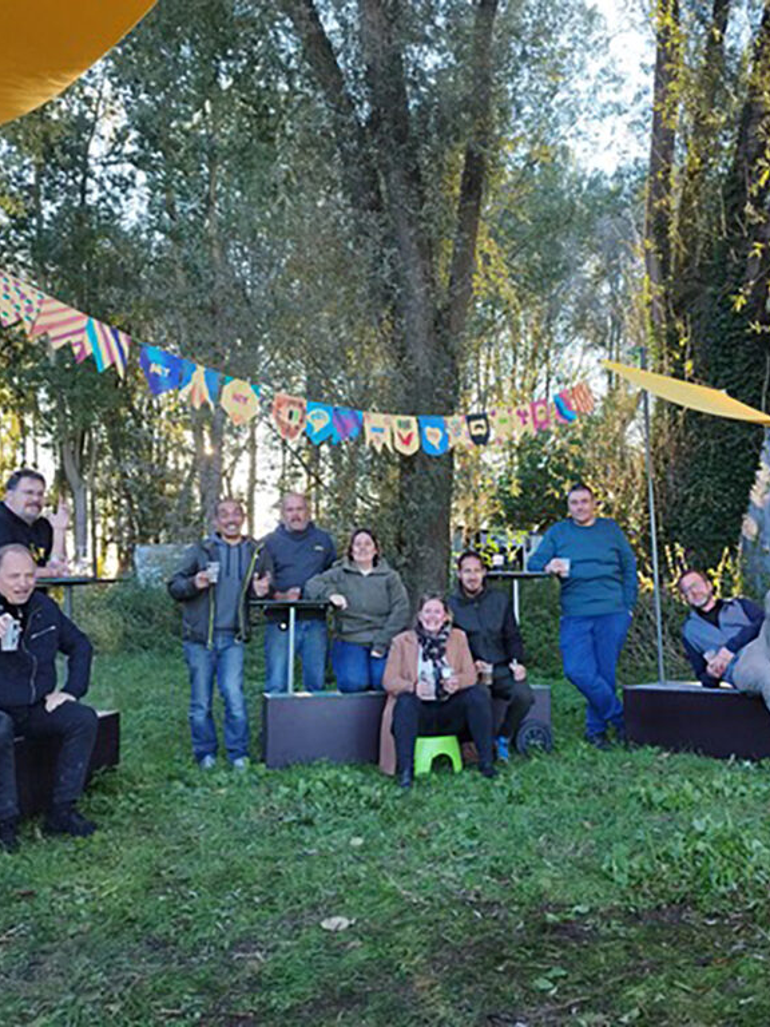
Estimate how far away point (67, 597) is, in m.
4.102
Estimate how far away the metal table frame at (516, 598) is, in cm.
530.1
